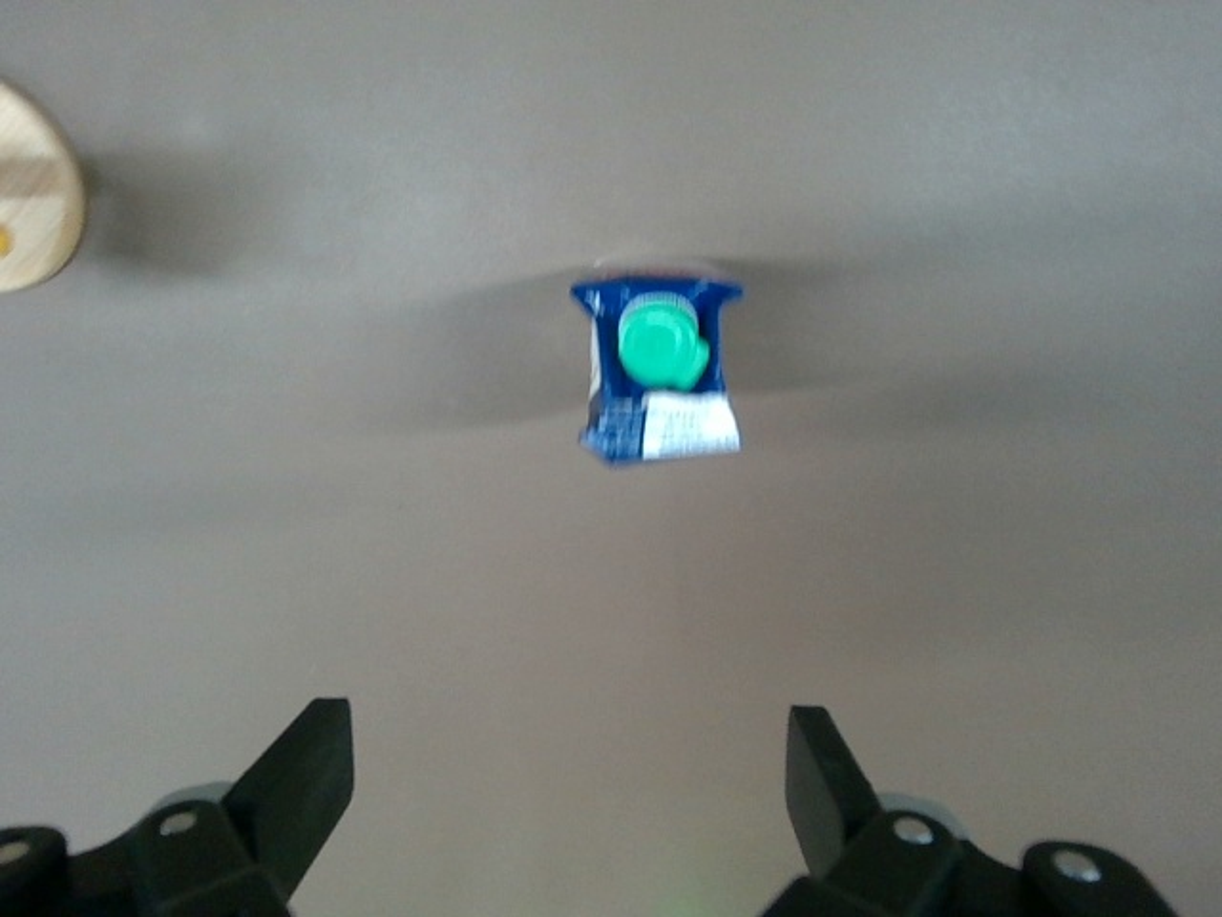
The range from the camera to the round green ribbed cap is twenty-eight centimetres.
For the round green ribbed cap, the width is three centimetres.
